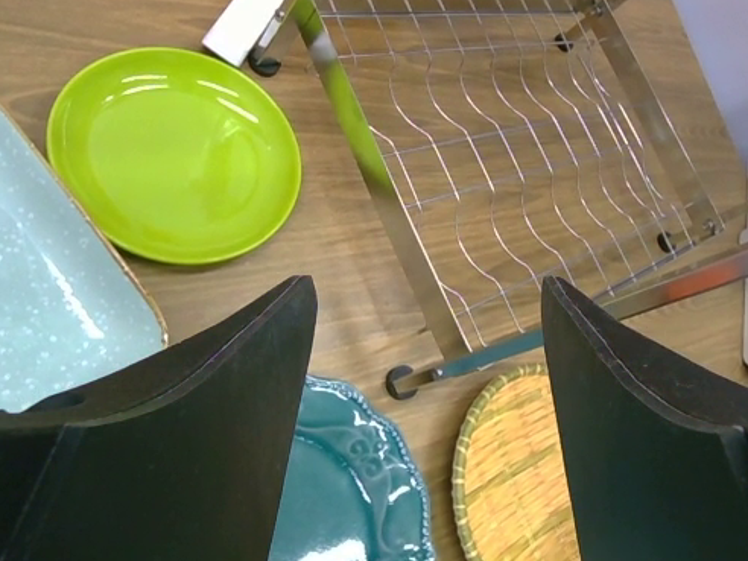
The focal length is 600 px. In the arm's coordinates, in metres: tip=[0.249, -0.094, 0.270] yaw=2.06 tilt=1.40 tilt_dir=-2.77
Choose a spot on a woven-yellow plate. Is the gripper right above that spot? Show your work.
Woven-yellow plate: pixel (513, 508)
Spot straight below the gripper: (192, 422)
Offset right in the image ≈ 0.226 m
Offset up in the image ≈ -0.041 m
Image right, in the arm's axes = (cos(yaw), sin(yaw)) = (cos(2.06), sin(2.06)) = (-0.470, 0.883)
Image up, in the arm's axes = (-sin(yaw), cos(yaw)) = (-0.883, -0.470)
Move = offset right × image right + offset up × image up = 0.226 × (-0.470, 0.883) + (-0.041) × (-0.883, -0.470) = (-0.070, 0.219) m
New position = tip + move = (0.249, -0.094) + (-0.070, 0.219) = (0.179, 0.125) m
Distance to move = √((-0.070)² + 0.219²) = 0.230 m
Lined up (within 0.02 m)? 0.230 ≥ 0.02, so no
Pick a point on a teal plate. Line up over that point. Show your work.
Teal plate: pixel (353, 513)
Spot straight below the gripper: (192, 422)
Offset right in the image ≈ 0.103 m
Offset up in the image ≈ -0.046 m
Image right, in the arm's axes = (cos(yaw), sin(yaw)) = (cos(2.06), sin(2.06)) = (-0.470, 0.883)
Image up, in the arm's axes = (-sin(yaw), cos(yaw)) = (-0.883, -0.470)
Move = offset right × image right + offset up × image up = 0.103 × (-0.470, 0.883) + (-0.046) × (-0.883, -0.470) = (-0.008, 0.113) m
New position = tip + move = (0.249, -0.094) + (-0.008, 0.113) = (0.241, 0.019) m
Distance to move = √((-0.008)² + 0.113²) = 0.113 m
Lined up to begin with (within 0.02 m)? 0.113 ≥ 0.02, so no
